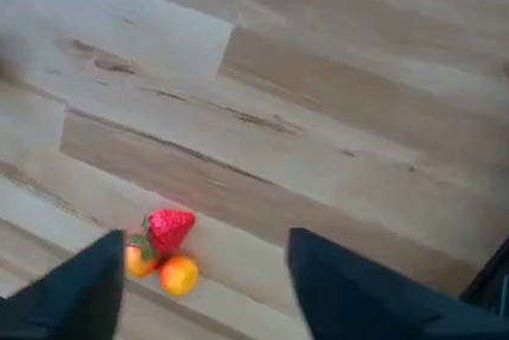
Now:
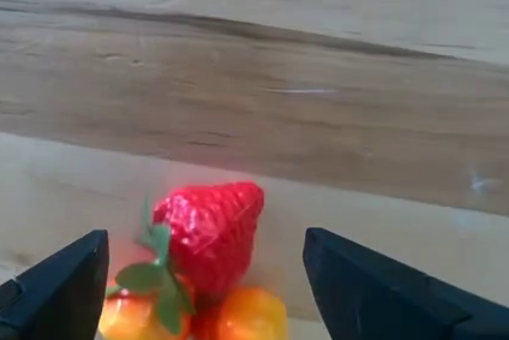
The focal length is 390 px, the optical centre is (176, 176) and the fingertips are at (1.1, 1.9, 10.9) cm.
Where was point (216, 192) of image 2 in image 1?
[175, 214]
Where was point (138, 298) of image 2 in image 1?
[135, 246]
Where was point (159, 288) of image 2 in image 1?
[143, 245]
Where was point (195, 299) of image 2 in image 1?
[160, 255]
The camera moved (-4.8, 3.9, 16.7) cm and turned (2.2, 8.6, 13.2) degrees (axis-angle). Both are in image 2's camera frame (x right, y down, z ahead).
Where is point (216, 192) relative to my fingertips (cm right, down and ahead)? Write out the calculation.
Same point in image 1: (175, 214)
Lens distortion: small
Corrected for the turn = (175, 214) rotated by (-2.2, -8.6, -13.2) degrees = (127, 236)
Parallax in x = 127 - 216 = -89 px
Pixels from centre = 127 - 176 = -49 px
Depth = (focal length * move right - pixels from centre * move ahead) / parallax = (390 * (-4.8) - (-49) * 16.7) / (-89) = (-1872 - (-818.3)) / (-89) = -1053.7 / (-89) = 11.8 cm
Right of the camera = (x - centre x) * depth / focal length = (216 - 176) * 11.8 / 390 = 1.2 cm
Down from the camera = (y - centre y) * depth / focal length = (192 - 176) * 11.8 / 390 = 0.5 cm
From the fingertips = (right, down, depth) - fingertips = (1.2, 0.5, 11.8) - (1.1, 1.9, 10.9) = (0.1, -1.4, 0.9) cm
Would closing now pinch that exact spot? maybe
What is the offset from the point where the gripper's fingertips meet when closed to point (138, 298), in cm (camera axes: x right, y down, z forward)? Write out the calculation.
Same point in image 1: (135, 246)
Lens distortion: small
Corrected for the turn = (135, 246) rotated by (-2.2, -8.6, -13.2) degrees = (94, 278)
Parallax in x = 94 - 138 = -44 px
Pixels from centre = 94 - 176 = -82 px
Depth = (focal length * move right - pixels from centre * move ahead) / parallax = (390 * (-4.8) - (-82) * 16.7) / (-44) = (-1872 - (-1369.4)) / (-44) = -502.6 / (-44) = 11.4 cm
Right of the camera = (x - centre x) * depth / focal length = (138 - 176) * 11.4 / 390 = -1.1 cm
Down from the camera = (y - centre y) * depth / focal length = (298 - 176) * 11.4 / 390 = 3.6 cm
From the fingertips = (right, down, depth) - fingertips = (-1.1, 3.6, 11.4) - (1.1, 1.9, 10.9) = (-2.2, 1.7, 0.5) cm
Would closing now pinch that exact spot? no
